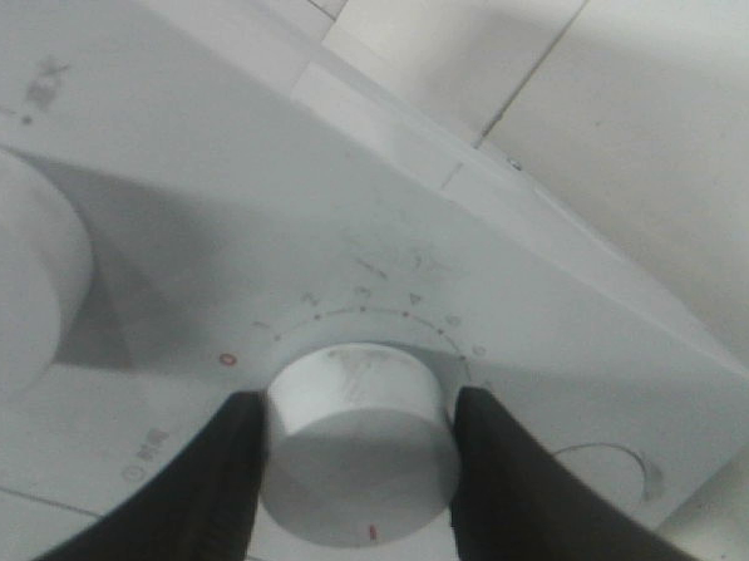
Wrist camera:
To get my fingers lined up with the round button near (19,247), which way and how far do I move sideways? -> Left: 4 cm
